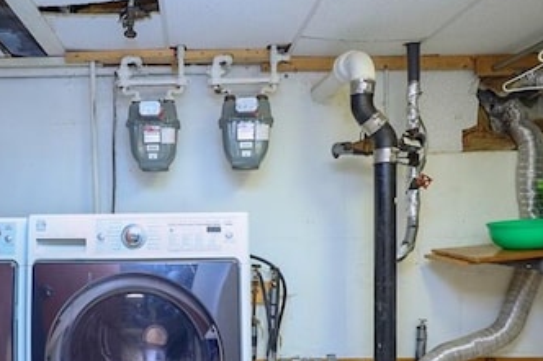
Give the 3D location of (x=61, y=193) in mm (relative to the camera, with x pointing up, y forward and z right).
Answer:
(-65, 2043, -1134)

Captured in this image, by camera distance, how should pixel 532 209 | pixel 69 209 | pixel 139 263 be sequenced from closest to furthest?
pixel 139 263
pixel 69 209
pixel 532 209

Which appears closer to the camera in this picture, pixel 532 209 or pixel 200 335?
pixel 200 335

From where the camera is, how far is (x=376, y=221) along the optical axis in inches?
69.8

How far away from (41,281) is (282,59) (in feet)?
5.25

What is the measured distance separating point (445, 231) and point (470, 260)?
0.43 metres

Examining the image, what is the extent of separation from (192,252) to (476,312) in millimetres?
1786

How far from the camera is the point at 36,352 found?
1127 millimetres

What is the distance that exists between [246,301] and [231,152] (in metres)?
0.94

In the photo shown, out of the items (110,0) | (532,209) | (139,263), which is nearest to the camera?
(139,263)

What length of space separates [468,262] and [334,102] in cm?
101

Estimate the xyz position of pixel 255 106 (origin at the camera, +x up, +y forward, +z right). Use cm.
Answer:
(34, 204, -10)

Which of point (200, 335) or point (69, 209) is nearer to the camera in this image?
point (200, 335)

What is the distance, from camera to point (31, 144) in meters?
2.04

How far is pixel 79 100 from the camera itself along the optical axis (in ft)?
6.95

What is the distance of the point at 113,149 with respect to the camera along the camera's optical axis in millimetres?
2126

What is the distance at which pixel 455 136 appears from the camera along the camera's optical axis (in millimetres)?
2503

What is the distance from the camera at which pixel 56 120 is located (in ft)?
6.83

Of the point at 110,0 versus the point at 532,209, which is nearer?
the point at 110,0

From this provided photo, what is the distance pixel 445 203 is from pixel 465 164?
23 cm

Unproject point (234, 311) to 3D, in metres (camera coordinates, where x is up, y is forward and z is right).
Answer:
(-0.41, 1.26, -0.12)

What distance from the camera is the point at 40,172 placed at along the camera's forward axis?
2031mm

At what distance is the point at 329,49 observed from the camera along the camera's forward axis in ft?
7.50
